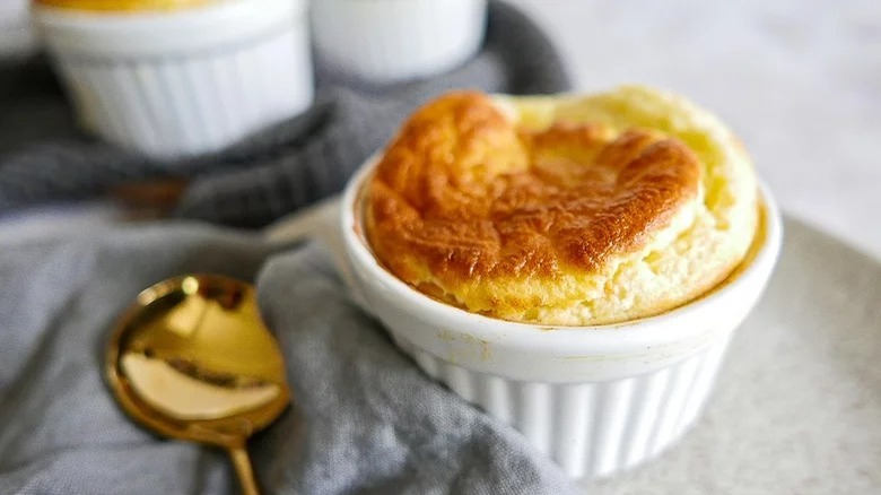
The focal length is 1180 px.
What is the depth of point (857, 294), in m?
0.289
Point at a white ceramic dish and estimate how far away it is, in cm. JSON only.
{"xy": [564, 364], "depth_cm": 22.9}
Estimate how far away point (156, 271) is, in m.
0.309
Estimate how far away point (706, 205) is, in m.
0.246
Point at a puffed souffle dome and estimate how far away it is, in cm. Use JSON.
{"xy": [561, 206], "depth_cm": 24.4}
